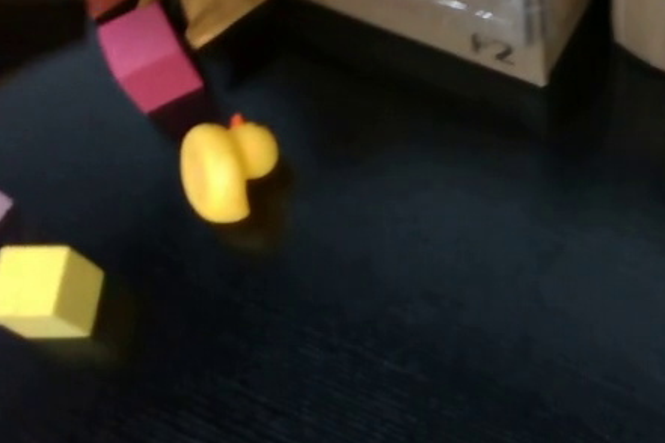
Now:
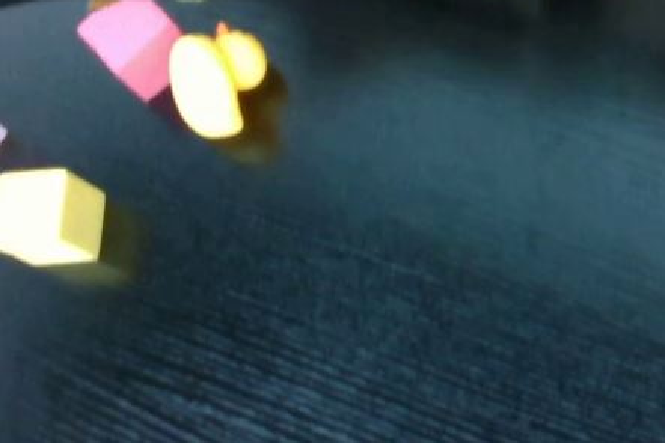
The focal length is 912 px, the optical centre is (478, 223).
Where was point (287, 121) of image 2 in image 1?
[292, 212]
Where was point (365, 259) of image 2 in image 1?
[358, 354]
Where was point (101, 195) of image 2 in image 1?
[101, 273]
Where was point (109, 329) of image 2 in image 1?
[94, 407]
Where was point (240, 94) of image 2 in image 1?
[248, 182]
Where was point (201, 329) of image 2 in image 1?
[187, 414]
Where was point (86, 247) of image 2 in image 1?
[80, 324]
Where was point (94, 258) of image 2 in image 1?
[86, 335]
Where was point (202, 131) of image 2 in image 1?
[207, 216]
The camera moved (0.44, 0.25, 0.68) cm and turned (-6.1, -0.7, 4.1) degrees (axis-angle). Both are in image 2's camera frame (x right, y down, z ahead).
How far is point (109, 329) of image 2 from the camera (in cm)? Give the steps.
In image 1: (94, 407)
Lens distortion: small
With the camera's turn undone = (94, 407) rotated by (6.1, 0.7, -4.1) degrees = (124, 333)
Disparity in x = 124 - 109 = 15 px
Pixels from centre = 124 - 478 = -354 px
Depth = (focal length * move right - pixels from centre * move ahead) / disparity = (912 * 0.44 - (-354) * 0.68) / 15 = (401.28 - (-240.72)) / 15 = 642 / 15 = 42.8 cm
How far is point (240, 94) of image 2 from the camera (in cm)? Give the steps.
In image 1: (248, 182)
Lens distortion: small
With the camera's turn undone = (248, 182) rotated by (6.1, 0.7, -4.1) degrees = (252, 101)
Disparity in x = 252 - 240 = 12 px
Pixels from centre = 252 - 478 = -226 px
Depth = (focal length * move right - pixels from centre * move ahead) / disparity = (912 * 0.44 - (-226) * 0.68) / 12 = (401.28 - (-153.68)) / 12 = 554.96 / 12 = 46.2 cm
